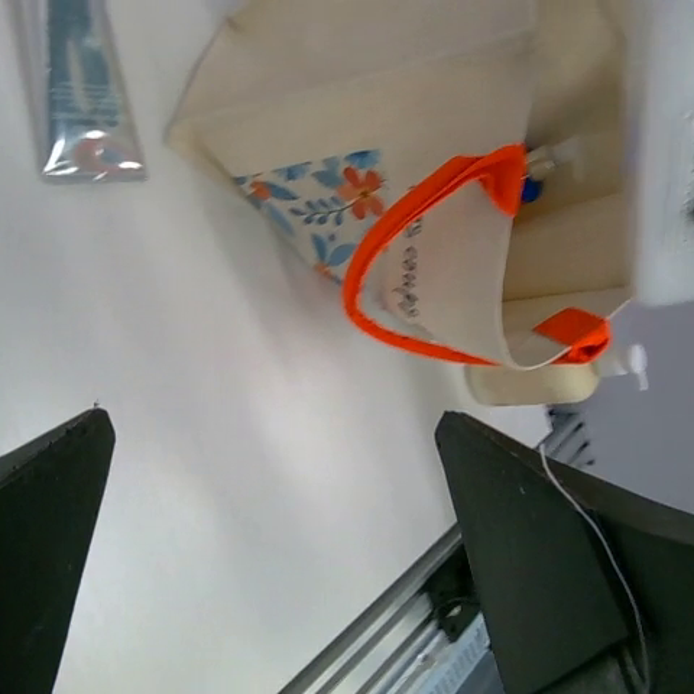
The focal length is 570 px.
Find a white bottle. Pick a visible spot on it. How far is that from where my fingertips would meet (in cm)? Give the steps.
Where the fingertips would meet: pixel (278, 425), depth ≈ 14.9 cm
White bottle: pixel (558, 383), depth ≈ 56.8 cm
Ahead = object depth − fingertip depth = 56.8 − 14.9 = 41.9 cm
Right of the fingertips ≈ 27.8 cm
Down from the fingertips ≈ 1.3 cm
Distance = √(ahead² + right² + down²) = √(41.9² + 27.8² + 1.3²) = 50.3 cm
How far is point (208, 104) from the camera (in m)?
0.41
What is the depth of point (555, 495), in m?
0.09
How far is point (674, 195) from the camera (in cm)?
24.0
